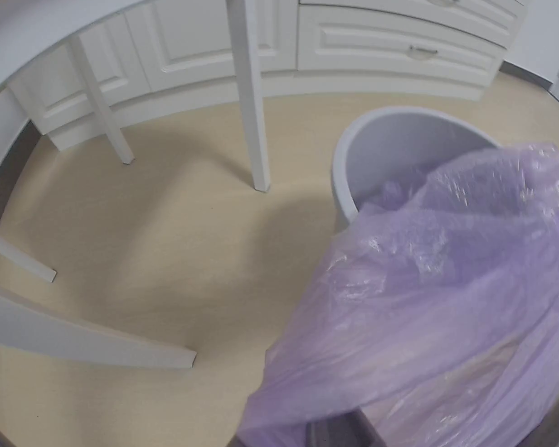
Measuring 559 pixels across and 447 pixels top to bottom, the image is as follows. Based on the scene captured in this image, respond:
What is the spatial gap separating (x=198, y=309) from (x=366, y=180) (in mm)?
306

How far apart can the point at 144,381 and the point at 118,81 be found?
27.06 inches

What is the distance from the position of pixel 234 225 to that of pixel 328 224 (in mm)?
171

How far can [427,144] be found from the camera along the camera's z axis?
9.23 inches

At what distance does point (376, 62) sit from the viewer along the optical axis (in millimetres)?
593

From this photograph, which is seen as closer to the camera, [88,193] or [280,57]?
[88,193]

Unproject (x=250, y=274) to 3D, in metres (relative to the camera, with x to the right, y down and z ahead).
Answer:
(-0.047, 0.083, 0.377)

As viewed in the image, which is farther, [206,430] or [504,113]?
[504,113]

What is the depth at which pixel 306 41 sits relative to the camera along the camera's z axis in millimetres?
532

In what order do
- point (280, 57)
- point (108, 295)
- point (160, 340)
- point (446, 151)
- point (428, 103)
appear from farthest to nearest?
point (428, 103), point (280, 57), point (108, 295), point (160, 340), point (446, 151)

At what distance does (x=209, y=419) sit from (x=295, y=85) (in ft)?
2.621

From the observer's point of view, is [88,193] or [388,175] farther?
[88,193]

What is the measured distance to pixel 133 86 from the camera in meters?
0.533

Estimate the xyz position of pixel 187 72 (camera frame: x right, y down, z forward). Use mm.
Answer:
(-246, -396, 546)

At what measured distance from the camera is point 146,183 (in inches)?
19.78

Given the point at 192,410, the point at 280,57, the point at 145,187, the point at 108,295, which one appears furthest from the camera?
the point at 280,57

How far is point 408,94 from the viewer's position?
696mm

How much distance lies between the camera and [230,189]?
1.561ft

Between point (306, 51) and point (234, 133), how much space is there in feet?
0.982

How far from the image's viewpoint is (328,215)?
43.4cm

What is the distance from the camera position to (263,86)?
2.093ft

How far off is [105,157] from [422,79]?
1015 millimetres

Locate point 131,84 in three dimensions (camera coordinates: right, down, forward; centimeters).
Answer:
(-39.9, -37.4, 52.7)
